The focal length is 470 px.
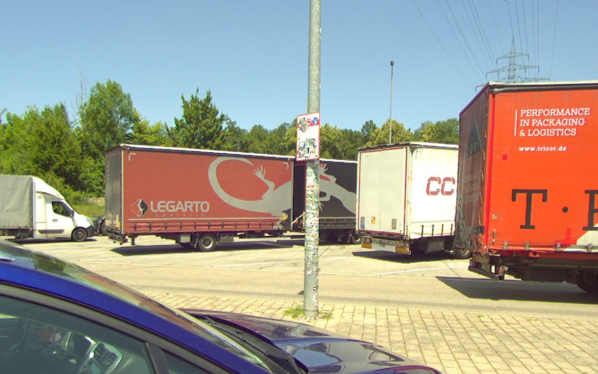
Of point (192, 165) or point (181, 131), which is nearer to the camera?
point (192, 165)

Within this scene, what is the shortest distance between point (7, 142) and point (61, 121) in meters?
9.06

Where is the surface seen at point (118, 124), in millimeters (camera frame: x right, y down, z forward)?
(-18431, -6078, 46477)

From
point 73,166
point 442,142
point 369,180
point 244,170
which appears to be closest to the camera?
point 442,142

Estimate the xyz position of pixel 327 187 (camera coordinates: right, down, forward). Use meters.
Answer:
(1.32, 0.05, 22.66)

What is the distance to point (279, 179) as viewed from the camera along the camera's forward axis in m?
21.0

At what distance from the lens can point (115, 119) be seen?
4000 cm

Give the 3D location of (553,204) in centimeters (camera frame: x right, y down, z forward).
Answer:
(473, 33, 929)

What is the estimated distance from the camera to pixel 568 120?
30.7 feet

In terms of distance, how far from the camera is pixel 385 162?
55.8 ft

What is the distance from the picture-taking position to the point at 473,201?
31.0ft

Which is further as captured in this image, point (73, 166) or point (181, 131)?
point (181, 131)

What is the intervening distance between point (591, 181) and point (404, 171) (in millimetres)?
7333

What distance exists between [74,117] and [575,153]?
4432cm

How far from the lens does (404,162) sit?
16363 mm

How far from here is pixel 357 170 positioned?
59.4ft

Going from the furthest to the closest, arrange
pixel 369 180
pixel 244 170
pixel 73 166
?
pixel 73 166
pixel 244 170
pixel 369 180

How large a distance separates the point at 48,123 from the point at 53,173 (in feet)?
21.7

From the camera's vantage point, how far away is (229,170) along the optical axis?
19437 millimetres

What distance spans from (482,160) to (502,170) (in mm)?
404

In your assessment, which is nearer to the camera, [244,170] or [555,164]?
[555,164]

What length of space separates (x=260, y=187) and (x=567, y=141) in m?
12.9

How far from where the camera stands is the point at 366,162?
1779cm
